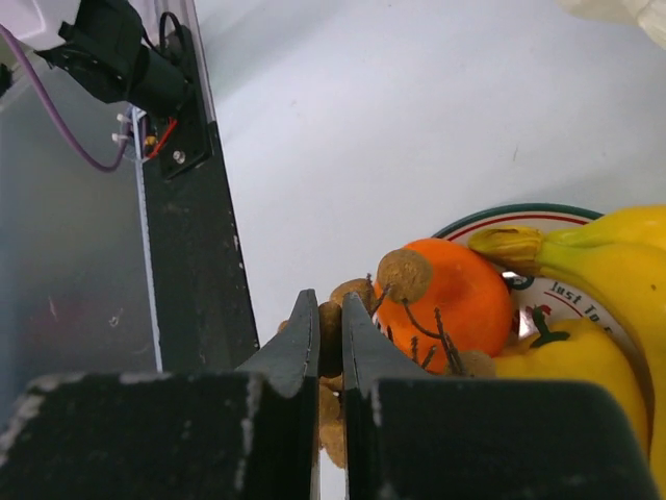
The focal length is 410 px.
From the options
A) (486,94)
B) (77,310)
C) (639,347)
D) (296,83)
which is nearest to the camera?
(639,347)

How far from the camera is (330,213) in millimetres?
354

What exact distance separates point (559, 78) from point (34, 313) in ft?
2.15

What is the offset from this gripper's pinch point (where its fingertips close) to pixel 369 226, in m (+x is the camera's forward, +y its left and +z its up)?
(0.184, -0.032, 0.035)

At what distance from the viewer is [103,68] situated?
0.38 metres

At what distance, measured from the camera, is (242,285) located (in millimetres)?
381

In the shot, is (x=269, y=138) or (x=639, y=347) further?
(x=269, y=138)

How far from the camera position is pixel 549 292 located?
259 mm

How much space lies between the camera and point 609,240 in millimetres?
207

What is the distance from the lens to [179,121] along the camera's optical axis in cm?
46.8

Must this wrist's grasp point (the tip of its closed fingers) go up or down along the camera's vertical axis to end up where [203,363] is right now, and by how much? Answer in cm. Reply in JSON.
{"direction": "down", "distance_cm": 9.1}

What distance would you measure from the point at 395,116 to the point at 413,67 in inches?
1.77

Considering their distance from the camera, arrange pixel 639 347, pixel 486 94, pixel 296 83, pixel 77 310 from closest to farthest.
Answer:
1. pixel 639 347
2. pixel 486 94
3. pixel 296 83
4. pixel 77 310

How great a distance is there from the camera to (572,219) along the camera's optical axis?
25.0 cm

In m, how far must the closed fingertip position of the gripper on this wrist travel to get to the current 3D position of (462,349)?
0.11

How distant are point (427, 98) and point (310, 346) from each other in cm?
29.1

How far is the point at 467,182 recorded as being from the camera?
0.30 m

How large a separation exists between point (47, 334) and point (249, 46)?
44.1cm

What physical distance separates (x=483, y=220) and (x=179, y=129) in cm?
35.6

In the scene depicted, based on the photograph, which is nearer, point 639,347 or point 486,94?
point 639,347

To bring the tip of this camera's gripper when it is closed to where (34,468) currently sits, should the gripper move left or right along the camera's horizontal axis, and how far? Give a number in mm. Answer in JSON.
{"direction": "left", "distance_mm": 21}

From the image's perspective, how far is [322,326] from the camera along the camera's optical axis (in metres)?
0.11

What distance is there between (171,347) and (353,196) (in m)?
0.24

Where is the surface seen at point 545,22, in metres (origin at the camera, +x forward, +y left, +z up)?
(0.296, -0.158, 0.167)

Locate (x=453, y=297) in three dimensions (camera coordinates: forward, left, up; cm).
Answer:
(22.1, -6.6, -2.6)

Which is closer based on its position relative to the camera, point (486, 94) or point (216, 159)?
point (486, 94)

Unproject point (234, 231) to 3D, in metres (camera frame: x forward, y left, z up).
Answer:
(0.400, 0.096, 0.017)
